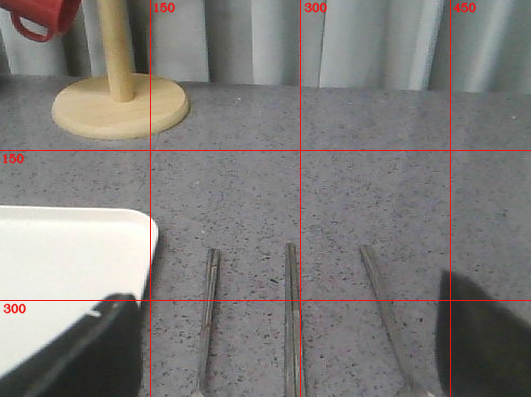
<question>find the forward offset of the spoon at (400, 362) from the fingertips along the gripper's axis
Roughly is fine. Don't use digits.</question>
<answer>nineteen centimetres</answer>
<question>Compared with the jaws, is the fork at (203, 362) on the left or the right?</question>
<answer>left</answer>
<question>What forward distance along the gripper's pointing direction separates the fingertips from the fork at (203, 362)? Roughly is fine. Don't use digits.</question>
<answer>eighteen centimetres</answer>
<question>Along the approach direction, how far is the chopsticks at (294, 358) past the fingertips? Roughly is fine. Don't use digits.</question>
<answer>eighteen centimetres</answer>
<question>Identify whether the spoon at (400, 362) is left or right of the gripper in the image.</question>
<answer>right</answer>
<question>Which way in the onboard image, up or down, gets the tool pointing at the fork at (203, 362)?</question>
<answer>down</answer>
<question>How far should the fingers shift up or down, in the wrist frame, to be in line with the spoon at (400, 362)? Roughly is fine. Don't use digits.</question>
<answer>down sixteen centimetres</answer>
